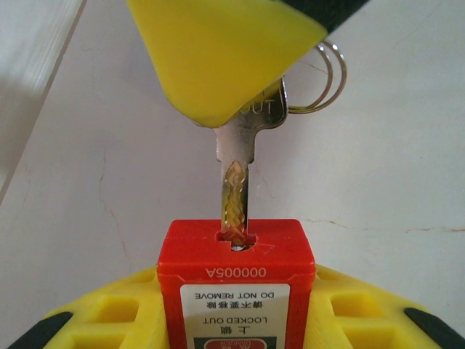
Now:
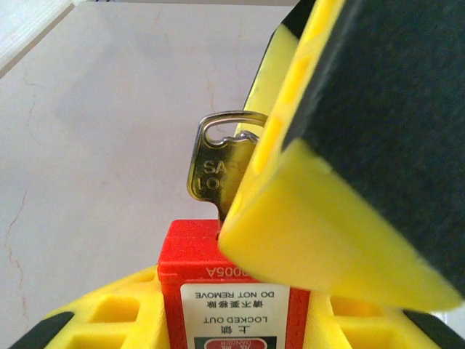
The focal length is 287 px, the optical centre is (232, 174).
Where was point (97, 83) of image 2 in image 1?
hidden
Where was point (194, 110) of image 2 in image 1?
hidden
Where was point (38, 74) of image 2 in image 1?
[91, 38]
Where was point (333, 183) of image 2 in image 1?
out of view
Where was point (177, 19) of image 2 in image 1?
out of view
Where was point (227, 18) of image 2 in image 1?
out of view
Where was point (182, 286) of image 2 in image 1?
moved
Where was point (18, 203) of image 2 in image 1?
[101, 162]
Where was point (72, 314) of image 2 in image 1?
on the gripper
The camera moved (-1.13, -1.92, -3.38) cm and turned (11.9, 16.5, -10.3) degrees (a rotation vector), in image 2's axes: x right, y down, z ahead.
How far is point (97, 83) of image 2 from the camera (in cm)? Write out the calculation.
Match in image 1: hidden, so can't triangulate
Depth: about 43.4 cm
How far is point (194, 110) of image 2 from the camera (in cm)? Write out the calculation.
Match in image 1: hidden, so can't triangulate
Depth: about 36.8 cm
